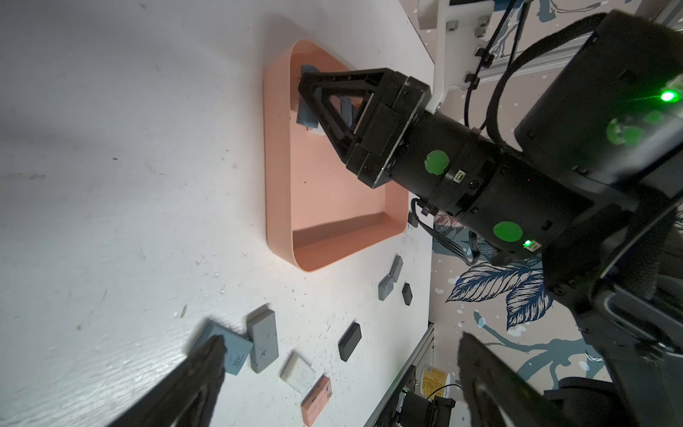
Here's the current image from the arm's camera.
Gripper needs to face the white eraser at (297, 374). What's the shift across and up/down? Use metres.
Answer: left 0.045m, down 0.173m
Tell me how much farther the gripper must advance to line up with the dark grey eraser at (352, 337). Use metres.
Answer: 0.167m
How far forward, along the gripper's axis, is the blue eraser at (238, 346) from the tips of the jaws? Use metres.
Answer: 0.065m
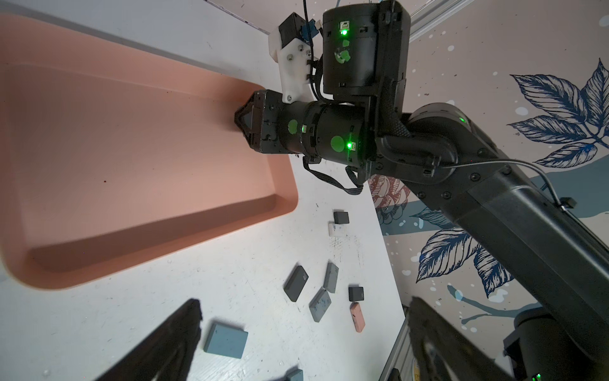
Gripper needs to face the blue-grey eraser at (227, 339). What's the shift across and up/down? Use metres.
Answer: left 0.084m, down 0.161m
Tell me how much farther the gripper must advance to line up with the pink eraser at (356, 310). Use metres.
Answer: 0.217m
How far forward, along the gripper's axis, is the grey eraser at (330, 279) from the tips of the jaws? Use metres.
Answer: 0.216m
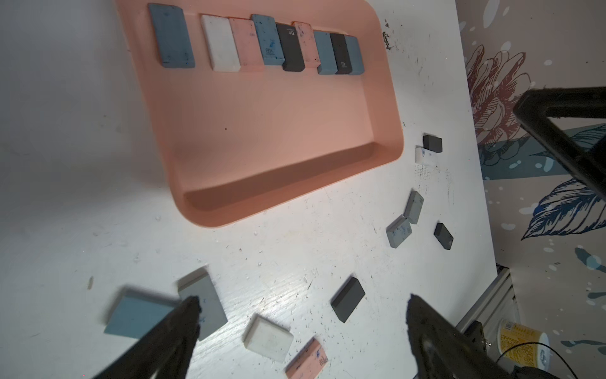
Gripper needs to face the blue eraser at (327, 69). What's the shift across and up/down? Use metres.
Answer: right 0.031m, up 0.089m
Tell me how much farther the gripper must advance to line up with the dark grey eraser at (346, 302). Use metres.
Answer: 0.107m
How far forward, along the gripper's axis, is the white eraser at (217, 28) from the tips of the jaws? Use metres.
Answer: 0.174m
